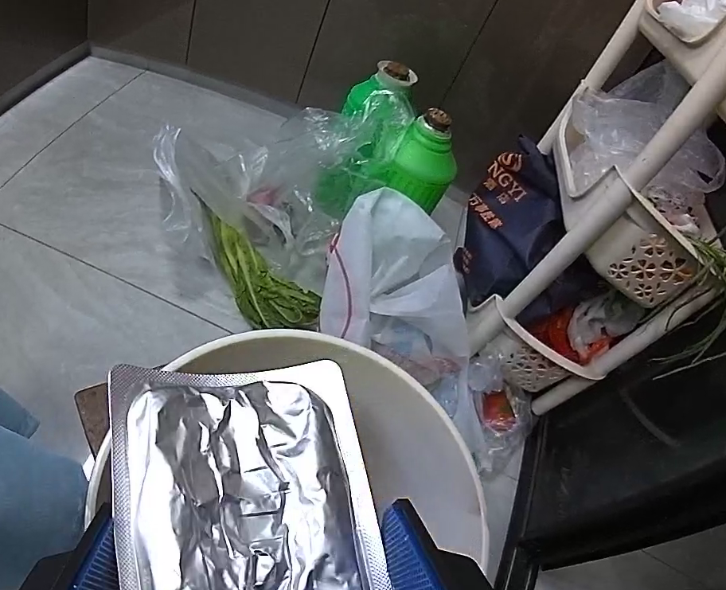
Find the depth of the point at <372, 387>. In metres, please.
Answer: Roughly 0.274 metres
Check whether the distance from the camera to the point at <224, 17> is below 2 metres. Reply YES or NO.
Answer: YES
